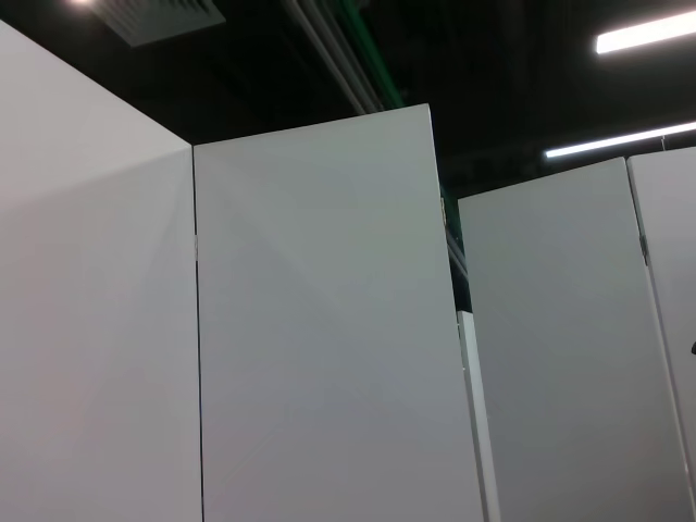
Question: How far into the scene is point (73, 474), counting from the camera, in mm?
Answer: Close to 697 millimetres.

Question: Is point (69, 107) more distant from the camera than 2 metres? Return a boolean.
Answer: false

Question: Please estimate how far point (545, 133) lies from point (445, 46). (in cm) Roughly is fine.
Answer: Straight line: 114 centimetres.

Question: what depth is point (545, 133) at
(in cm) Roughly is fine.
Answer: Looks like 462 centimetres.

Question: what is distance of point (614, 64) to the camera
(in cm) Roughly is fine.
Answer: Looks like 397 centimetres.

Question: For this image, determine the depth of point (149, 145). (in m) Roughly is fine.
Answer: Estimated at 0.96 metres.

